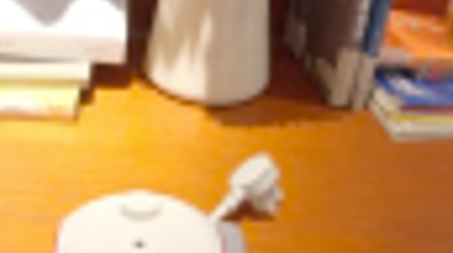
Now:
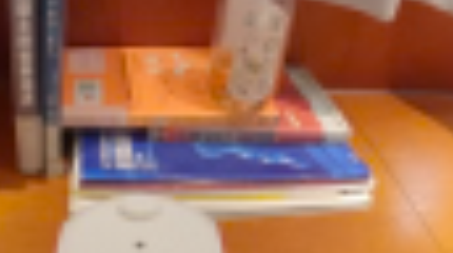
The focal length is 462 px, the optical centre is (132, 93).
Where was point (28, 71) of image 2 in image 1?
[366, 6]
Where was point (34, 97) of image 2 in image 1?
[363, 32]
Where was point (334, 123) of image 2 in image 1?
out of view
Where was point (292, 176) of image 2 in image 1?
out of view
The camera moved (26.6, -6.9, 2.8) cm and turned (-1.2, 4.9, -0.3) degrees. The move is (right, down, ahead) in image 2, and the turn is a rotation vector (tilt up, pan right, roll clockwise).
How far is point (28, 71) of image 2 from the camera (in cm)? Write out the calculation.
In image 1: (366, 6)
Lens distortion: too large to triangulate
Estimated depth ≈ 36.7 cm
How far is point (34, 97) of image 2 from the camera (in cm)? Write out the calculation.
In image 1: (363, 32)
Lens distortion: too large to triangulate
Estimated depth ≈ 38.0 cm
